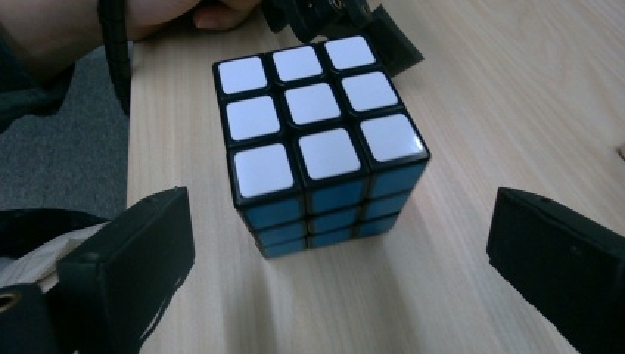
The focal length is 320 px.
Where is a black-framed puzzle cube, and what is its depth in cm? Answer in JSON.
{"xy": [329, 154], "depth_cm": 8.9}
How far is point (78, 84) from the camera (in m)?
1.015
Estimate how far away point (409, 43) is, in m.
0.157
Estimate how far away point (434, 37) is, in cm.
19.8
